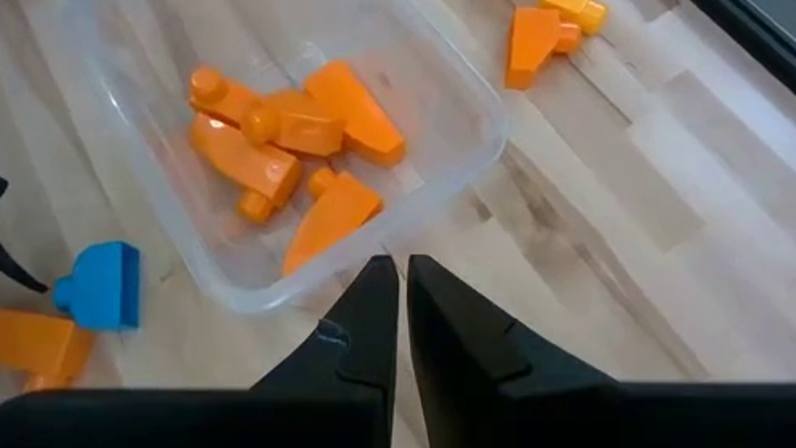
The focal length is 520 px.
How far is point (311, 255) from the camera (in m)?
0.38
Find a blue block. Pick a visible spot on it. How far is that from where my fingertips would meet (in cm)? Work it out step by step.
Where the fingertips would meet: at (412, 281), depth ≈ 10.9 cm
Blue block: at (98, 292), depth ≈ 38.2 cm
Forward = object depth − fingertip depth = 38.2 − 10.9 = 27.3 cm
Right of the fingertips ≈ -20.5 cm
Down from the fingertips ≈ 5.5 cm
Straight-line distance = √(forward² + right² + down²) = √(27.3² + (-20.5)² + 5.5²) = 34.6 cm
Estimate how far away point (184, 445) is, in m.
0.03
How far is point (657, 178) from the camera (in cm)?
41.4
